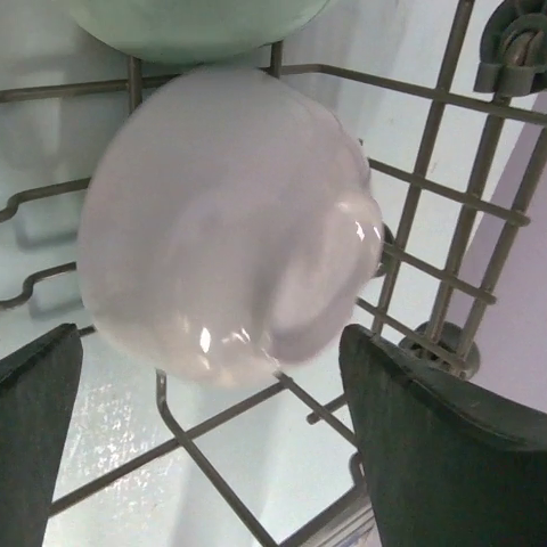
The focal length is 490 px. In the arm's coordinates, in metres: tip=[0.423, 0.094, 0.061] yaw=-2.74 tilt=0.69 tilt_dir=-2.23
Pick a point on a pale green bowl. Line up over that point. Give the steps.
Pale green bowl: at (202, 21)
Going straight down, the gripper lands at: (208, 333)
Error right in the image ≈ 0.012 m
Error up in the image ≈ 0.083 m
Image right, in the arm's axes = (cos(yaw), sin(yaw)) = (cos(-2.74), sin(-2.74)) = (-0.920, -0.391)
Image up, in the arm's axes = (-sin(yaw), cos(yaw)) = (0.391, -0.920)
Move = error right × image right + error up × image up = 0.012 × (-0.920, -0.391) + 0.083 × (0.391, -0.920) = (0.021, -0.081) m
Goal = tip + move = (0.423, 0.094) + (0.021, -0.081) = (0.444, 0.013) m
Length of the move = √(0.021² + (-0.081)²) = 0.084 m
Lined up before the move (within 0.02 m)? 0.084 ≥ 0.02, so no
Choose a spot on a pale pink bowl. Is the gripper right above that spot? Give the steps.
Pale pink bowl: at (226, 228)
Going straight down, the gripper lands at: (208, 333)
Error right in the image ≈ 0.004 m
Error up in the image ≈ 0.037 m
Image right, in the arm's axes = (cos(yaw), sin(yaw)) = (cos(-2.74), sin(-2.74)) = (-0.920, -0.391)
Image up, in the arm's axes = (-sin(yaw), cos(yaw)) = (0.391, -0.920)
Move = error right × image right + error up × image up = 0.004 × (-0.920, -0.391) + 0.037 × (0.391, -0.920) = (0.011, -0.036) m
Goal = tip + move = (0.423, 0.094) + (0.011, -0.036) = (0.434, 0.058) m
Length of the move = √(0.011² + (-0.036)²) = 0.038 m
Lined up (within 0.02 m)? 0.038 ≥ 0.02, so no
